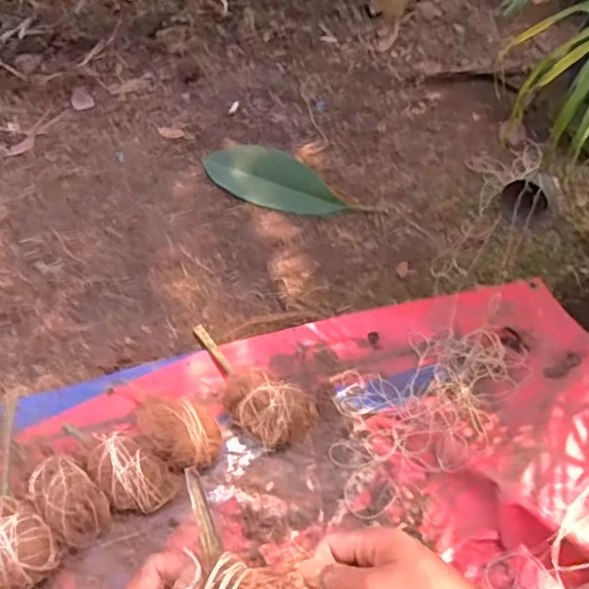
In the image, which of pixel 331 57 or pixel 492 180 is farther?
pixel 331 57

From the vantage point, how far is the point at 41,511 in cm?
68.5

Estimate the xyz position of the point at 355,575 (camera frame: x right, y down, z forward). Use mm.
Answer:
(38, 175, 399)

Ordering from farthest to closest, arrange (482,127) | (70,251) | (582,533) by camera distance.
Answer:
(482,127), (70,251), (582,533)

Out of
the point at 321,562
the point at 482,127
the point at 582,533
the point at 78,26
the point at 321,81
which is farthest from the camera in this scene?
the point at 78,26

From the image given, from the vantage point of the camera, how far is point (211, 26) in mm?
1543

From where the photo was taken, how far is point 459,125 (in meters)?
1.249

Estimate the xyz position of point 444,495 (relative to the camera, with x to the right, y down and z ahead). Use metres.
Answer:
(0.173, 0.232, 0.740)

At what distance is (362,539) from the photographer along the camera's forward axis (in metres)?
0.431

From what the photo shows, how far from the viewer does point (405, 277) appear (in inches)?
38.75

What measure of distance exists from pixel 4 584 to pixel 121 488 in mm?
142

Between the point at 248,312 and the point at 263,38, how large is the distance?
0.850m

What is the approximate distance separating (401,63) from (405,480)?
999 mm

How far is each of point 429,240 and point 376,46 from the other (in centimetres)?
64.8

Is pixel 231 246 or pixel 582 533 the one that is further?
pixel 231 246

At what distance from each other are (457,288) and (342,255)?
0.190m

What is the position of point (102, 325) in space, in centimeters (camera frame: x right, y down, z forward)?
(-28.7, 4.6, 95.1)

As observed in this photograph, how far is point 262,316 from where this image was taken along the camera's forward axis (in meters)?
0.941

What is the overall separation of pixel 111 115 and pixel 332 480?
36.53 inches

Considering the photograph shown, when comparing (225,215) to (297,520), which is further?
(225,215)

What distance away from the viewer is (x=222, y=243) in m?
1.068

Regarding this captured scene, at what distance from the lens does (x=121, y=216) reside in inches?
44.06

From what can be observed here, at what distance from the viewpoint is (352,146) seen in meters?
1.229
